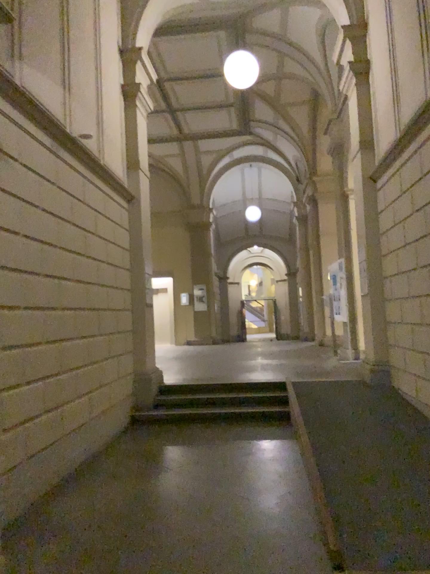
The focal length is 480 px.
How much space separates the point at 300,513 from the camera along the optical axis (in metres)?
3.14

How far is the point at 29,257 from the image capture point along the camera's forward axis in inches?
145

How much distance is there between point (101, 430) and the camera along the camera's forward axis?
4992 mm

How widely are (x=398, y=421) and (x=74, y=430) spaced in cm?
299

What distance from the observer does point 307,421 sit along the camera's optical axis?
4.75 m

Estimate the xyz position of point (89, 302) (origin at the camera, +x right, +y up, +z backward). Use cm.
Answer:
(-127, -22, -488)

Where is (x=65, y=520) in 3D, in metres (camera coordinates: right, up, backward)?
(-0.99, -1.59, -3.17)

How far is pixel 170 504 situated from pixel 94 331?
215cm

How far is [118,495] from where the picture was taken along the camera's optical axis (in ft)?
11.7

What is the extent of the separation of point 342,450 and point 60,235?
3018mm

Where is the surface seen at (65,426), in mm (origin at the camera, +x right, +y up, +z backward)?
(-1304, -1269, -4184)

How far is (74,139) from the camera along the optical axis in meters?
4.73

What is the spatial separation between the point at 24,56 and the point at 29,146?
2.63ft

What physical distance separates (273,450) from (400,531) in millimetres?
1819

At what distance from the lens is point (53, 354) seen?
4.03 m

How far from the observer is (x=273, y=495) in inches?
136

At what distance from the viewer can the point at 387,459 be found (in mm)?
3680
